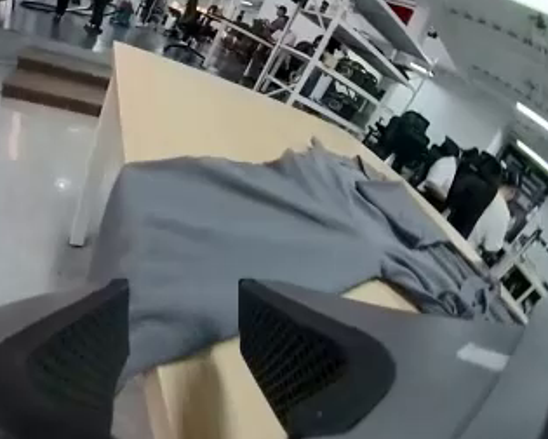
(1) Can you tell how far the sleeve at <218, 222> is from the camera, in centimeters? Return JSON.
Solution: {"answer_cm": 19.9}
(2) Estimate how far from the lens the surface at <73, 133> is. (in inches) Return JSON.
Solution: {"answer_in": 46.5}
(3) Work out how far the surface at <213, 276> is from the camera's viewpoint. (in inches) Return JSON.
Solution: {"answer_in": 6.3}
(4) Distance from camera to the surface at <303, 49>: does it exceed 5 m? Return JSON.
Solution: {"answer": false}
